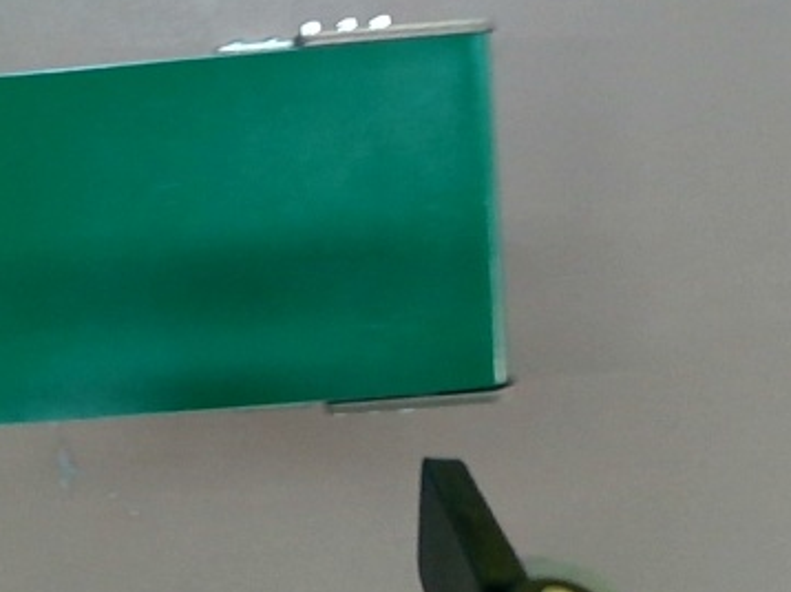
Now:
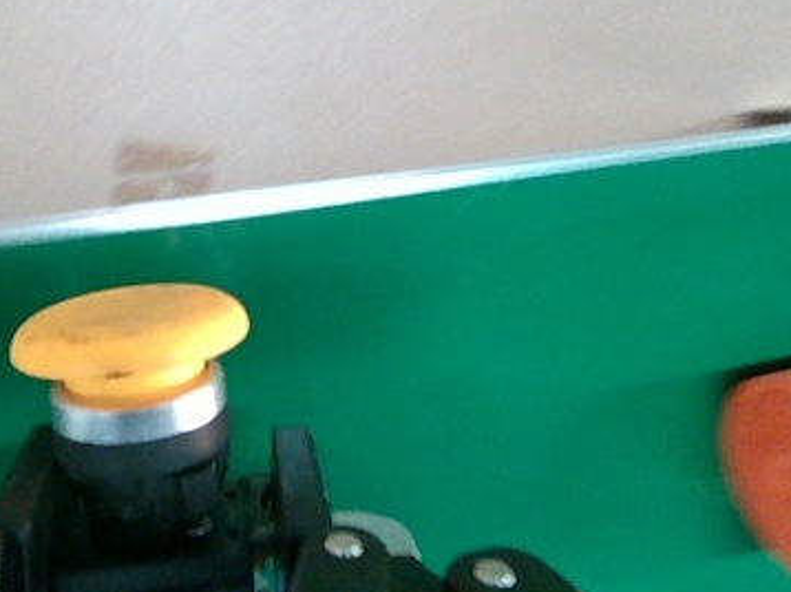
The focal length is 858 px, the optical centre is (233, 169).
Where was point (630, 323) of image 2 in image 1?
[7, 170]
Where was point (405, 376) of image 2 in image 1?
out of view
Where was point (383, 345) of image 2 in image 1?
out of view
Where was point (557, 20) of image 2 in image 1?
out of view
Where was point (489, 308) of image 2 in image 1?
out of view
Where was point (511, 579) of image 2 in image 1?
on the gripper
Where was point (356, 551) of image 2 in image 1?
on the gripper
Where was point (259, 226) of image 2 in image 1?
out of view
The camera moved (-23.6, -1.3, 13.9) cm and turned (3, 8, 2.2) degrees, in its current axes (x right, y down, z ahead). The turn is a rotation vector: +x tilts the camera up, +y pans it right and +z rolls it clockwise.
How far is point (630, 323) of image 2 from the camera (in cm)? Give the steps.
Match in image 1: (7, 170)
Lens distortion: small
Corrected for the turn = (7, 170) rotated by (-3, -8, -2.2) degrees = (-126, 228)
Parallax in x = -126 - 630 = -756 px
Pixels from centre = -126 - 233 = -359 px
Depth = (focal length × move right - pixels from centre × move ahead) / parallax = (858 × (-23.6) - (-359) × 13.9) / (-756) = (-20248.8 - (-4990.1)) / (-756) = -15258.7 / (-756) = 20.2 cm
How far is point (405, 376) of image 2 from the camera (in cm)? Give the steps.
Match in image 1: out of view, so can't triangulate
Depth ≈ 19.4 cm
